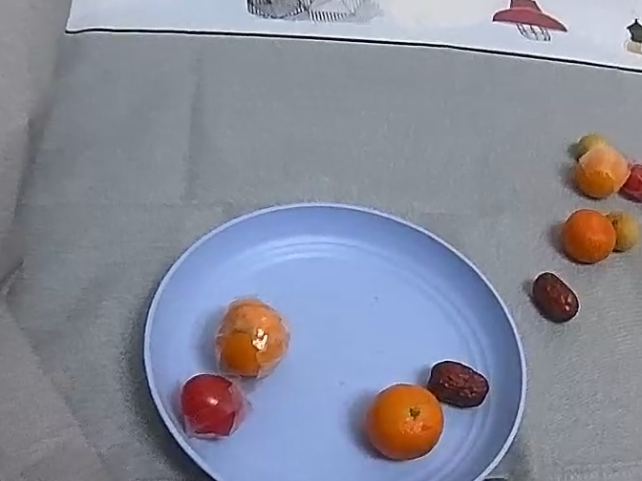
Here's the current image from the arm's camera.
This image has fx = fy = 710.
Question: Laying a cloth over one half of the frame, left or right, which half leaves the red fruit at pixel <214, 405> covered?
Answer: Left.

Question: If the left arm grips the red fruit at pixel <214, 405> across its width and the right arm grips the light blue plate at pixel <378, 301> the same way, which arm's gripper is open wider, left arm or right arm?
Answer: Right arm.

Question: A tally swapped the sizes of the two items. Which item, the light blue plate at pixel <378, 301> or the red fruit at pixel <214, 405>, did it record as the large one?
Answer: The red fruit.

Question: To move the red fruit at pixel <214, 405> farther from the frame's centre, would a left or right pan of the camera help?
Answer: Right.

